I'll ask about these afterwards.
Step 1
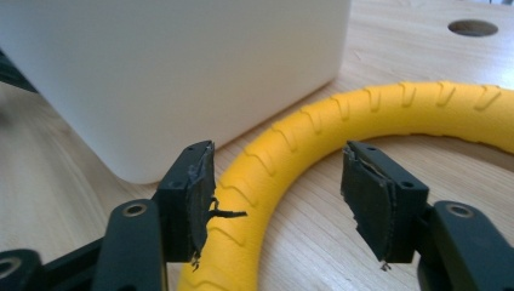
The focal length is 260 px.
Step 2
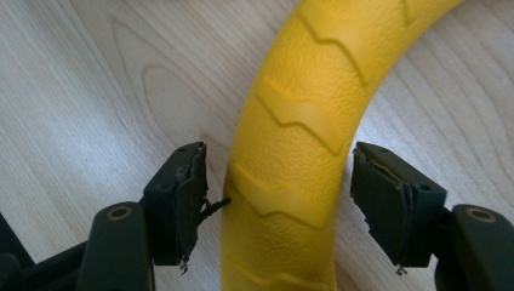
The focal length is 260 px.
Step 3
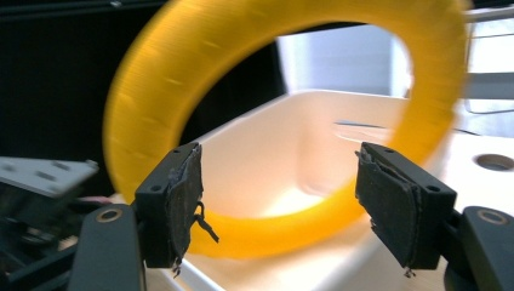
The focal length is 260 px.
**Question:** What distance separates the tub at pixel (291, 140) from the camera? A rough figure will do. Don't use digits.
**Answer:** three hundred sixty-seven millimetres

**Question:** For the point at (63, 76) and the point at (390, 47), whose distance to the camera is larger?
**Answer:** the point at (390, 47)

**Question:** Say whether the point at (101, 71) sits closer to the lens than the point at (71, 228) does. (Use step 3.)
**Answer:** nope

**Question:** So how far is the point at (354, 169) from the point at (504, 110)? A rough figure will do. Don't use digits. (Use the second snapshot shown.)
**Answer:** seventy-nine millimetres

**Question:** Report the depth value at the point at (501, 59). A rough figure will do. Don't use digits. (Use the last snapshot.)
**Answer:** one thousand four hundred eleven millimetres

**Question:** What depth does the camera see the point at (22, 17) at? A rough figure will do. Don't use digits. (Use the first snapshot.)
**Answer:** one hundred eleven millimetres

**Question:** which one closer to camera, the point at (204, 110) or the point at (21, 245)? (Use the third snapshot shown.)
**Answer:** the point at (21, 245)

